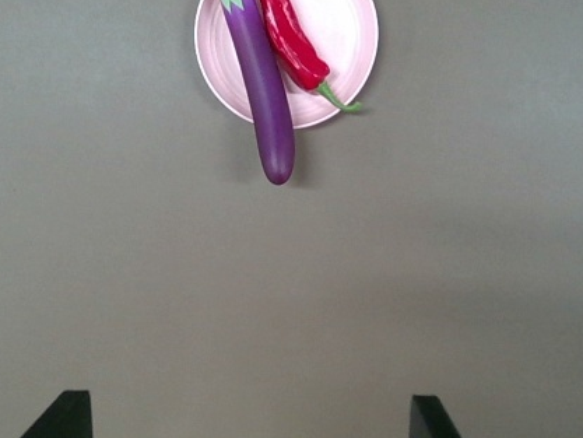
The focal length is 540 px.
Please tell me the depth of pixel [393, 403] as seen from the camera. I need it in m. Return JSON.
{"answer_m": 0.683}
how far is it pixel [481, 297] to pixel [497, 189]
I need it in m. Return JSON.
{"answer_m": 0.132}
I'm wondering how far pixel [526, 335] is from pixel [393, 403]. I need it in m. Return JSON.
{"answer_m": 0.184}
